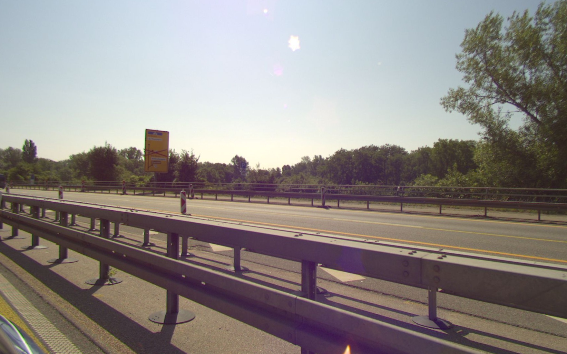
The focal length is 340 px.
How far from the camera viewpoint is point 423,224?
13.1 meters

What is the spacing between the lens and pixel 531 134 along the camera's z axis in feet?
59.4

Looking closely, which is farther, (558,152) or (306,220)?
(558,152)

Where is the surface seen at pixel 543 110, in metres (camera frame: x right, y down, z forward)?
(14.58, -3.64, 18.72)

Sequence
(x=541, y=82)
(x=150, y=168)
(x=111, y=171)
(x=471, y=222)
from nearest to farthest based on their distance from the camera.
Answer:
(x=471, y=222) → (x=541, y=82) → (x=150, y=168) → (x=111, y=171)

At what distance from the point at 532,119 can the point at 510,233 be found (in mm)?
12459

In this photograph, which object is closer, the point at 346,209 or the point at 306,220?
the point at 306,220

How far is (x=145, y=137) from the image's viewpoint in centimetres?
4255

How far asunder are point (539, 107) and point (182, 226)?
19.5m

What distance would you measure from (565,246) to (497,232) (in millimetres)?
2555

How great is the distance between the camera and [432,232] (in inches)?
449

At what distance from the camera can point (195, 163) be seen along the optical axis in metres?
41.6

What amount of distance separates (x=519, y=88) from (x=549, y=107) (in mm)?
2271

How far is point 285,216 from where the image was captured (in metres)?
16.3

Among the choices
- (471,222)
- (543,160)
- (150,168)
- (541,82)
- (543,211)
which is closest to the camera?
(471,222)

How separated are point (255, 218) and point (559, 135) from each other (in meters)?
15.8

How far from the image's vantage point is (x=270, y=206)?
2142cm

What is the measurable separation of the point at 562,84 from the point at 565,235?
609 inches

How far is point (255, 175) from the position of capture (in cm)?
3334

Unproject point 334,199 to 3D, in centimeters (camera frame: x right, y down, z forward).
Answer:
(303, 127, 2047)

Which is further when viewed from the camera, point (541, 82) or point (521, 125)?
point (521, 125)

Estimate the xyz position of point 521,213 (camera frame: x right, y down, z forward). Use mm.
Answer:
(11300, 1713, 15970)

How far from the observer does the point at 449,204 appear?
15.9 m
